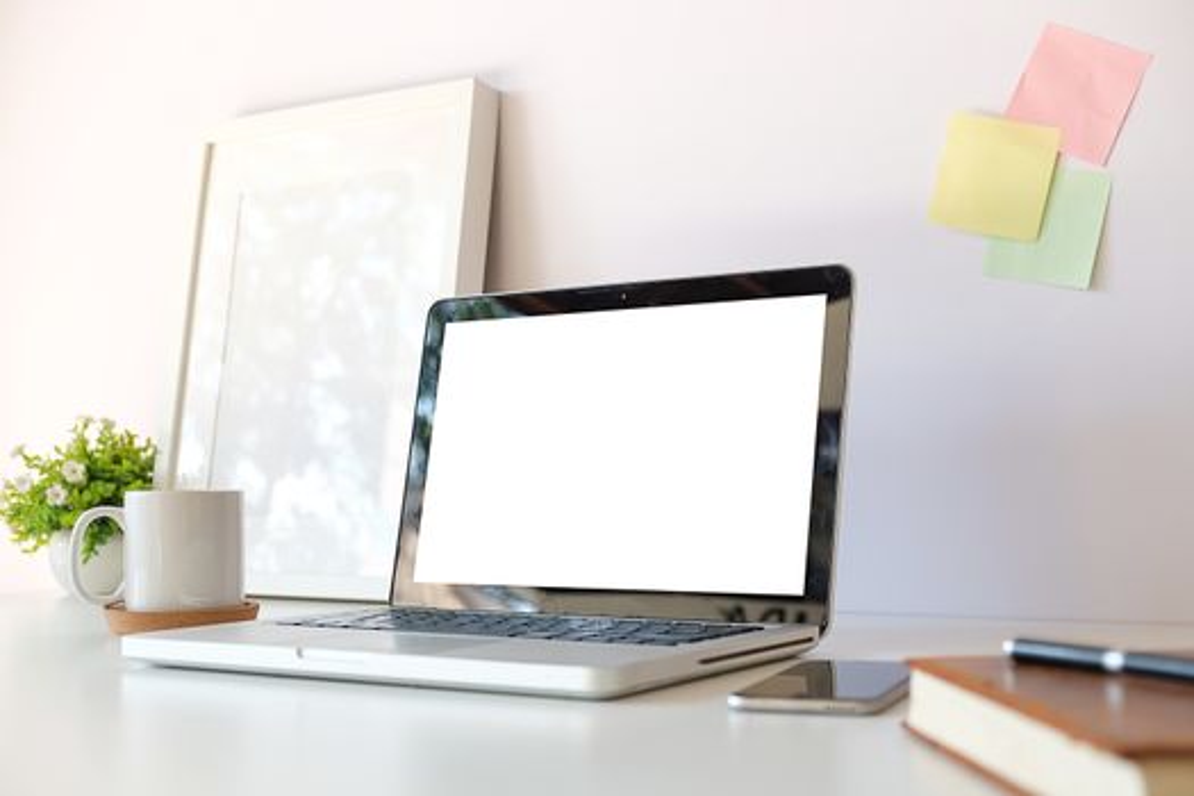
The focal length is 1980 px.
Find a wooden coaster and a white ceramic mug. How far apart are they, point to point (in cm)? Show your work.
Wooden coaster: at (173, 619), depth ≈ 110.6 cm
White ceramic mug: at (171, 551), depth ≈ 112.2 cm
Gap across the image ≈ 3.7 cm
Depth gap = 112.2 − 110.6 = 1.6 cm
Total distance = √(gap across the image² + depth gap²) = √(3.7² + 1.6²) = 4.0 cm
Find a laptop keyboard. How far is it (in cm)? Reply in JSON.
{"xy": [531, 626], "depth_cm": 103.3}
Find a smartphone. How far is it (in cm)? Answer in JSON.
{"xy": [828, 687], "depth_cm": 88.9}
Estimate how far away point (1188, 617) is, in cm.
115.9
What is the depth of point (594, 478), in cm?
113.6
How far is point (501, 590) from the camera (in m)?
1.135
